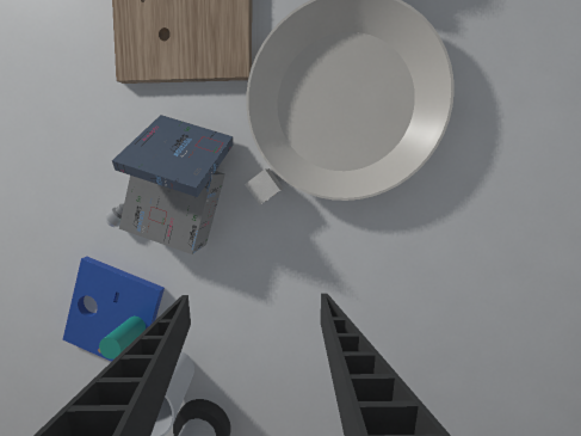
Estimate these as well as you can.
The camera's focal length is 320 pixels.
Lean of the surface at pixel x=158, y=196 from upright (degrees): 90
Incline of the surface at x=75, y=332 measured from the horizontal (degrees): 0
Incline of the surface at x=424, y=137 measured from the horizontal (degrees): 39
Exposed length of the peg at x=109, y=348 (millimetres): 62
